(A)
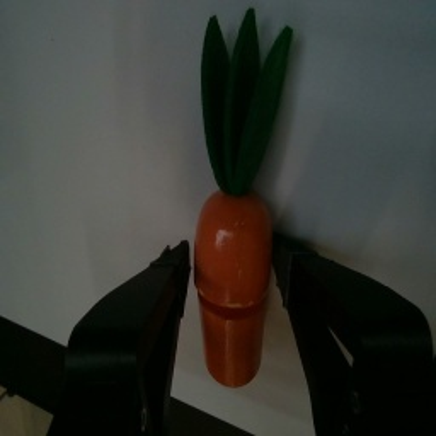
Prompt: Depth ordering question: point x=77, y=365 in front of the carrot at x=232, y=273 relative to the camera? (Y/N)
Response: Y

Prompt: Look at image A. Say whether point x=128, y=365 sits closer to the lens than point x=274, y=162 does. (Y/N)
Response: Y

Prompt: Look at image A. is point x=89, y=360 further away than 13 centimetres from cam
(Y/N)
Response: N

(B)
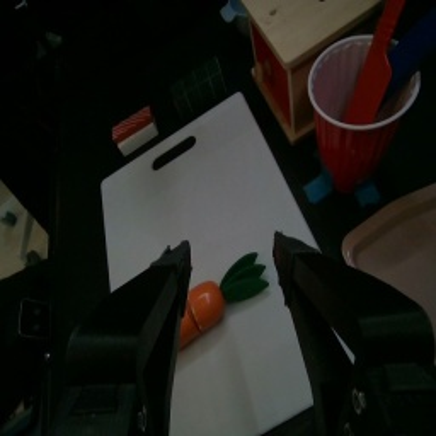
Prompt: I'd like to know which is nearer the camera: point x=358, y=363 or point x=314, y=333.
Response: point x=358, y=363

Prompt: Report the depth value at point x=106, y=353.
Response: 7.0 centimetres

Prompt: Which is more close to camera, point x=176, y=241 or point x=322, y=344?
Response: point x=322, y=344

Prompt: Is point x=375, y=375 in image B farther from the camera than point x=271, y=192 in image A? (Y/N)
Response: N

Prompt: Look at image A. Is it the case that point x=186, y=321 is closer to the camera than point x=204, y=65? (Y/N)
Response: N

